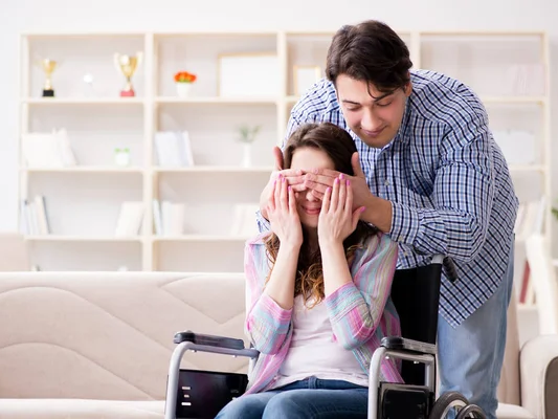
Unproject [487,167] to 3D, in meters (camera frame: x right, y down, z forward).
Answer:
(0.44, -0.09, 3.68)

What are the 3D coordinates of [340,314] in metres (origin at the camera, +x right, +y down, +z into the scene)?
(0.12, 0.20, 3.38)

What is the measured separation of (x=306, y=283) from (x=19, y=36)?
24.8ft

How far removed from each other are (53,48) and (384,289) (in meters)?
7.98

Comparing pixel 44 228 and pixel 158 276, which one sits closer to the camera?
pixel 158 276

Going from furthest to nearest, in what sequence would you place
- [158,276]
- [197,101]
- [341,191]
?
[197,101], [158,276], [341,191]

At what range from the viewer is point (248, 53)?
10.9 m

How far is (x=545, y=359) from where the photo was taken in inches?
198

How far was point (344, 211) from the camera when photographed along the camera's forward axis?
3384mm

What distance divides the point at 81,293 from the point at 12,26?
5.86 meters

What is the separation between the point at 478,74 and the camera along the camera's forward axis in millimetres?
11063

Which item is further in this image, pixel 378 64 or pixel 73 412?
pixel 73 412

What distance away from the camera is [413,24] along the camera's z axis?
10.9m

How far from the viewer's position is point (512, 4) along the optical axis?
36.1ft

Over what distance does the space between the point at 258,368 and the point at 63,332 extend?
211 centimetres

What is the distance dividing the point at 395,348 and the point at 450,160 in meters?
0.74

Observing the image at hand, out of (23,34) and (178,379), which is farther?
(23,34)

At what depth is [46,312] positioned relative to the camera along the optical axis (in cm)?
559

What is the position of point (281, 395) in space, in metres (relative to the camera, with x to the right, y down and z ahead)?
(0.00, 0.33, 3.11)

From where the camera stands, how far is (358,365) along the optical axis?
11.4 ft

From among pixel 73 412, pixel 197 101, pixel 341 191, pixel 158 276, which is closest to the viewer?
pixel 341 191

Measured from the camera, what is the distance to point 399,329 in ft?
11.9

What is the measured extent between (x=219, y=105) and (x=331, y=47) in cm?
745
